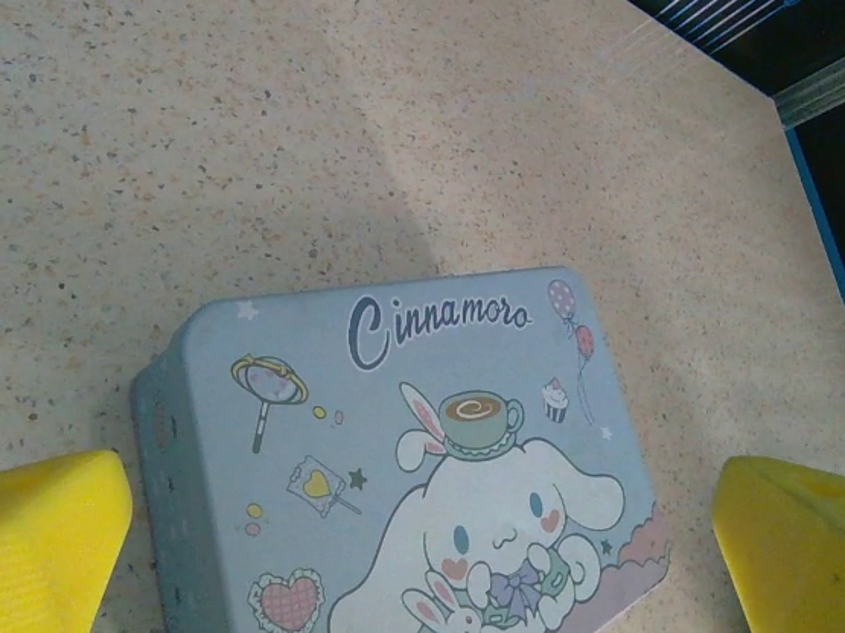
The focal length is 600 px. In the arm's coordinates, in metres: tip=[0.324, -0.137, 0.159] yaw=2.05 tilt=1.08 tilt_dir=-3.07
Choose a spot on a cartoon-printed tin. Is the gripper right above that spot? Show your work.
Cartoon-printed tin: at (402, 457)
Going straight down, the gripper lands at: (245, 510)
Offset right in the image: about 0.047 m
Offset up in the image: about 0.019 m
Image right, in the arm's axes = (cos(yaw), sin(yaw)) = (cos(2.05), sin(2.05)) = (-0.461, 0.887)
Image up, in the arm's axes = (-sin(yaw), cos(yaw)) = (-0.887, -0.461)
Move = offset right * image right + offset up * image up = 0.047 * (-0.461, 0.887) + 0.019 * (-0.887, -0.461) = (-0.039, 0.033) m
Goal = tip + move = (0.324, -0.137) + (-0.039, 0.033) = (0.285, -0.104) m
Distance to move = sqrt((-0.039)^2 + 0.033^2) = 0.051 m
Lined up (within 0.02 m)? 0.051 >= 0.02, so no
